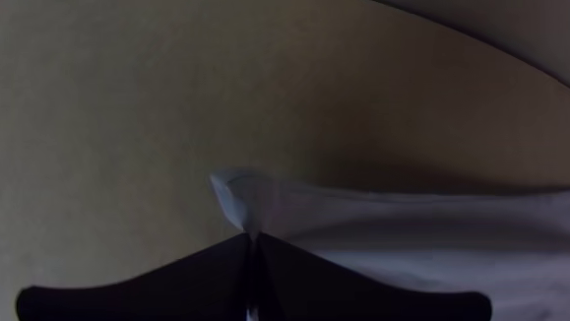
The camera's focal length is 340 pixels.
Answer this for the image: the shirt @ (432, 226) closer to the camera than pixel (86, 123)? no
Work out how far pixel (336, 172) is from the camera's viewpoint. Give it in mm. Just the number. 186
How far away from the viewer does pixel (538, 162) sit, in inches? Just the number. 9.4
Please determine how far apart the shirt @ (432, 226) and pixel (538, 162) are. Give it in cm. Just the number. 15.2
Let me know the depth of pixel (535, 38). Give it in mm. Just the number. 230
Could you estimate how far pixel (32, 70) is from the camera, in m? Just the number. 0.156
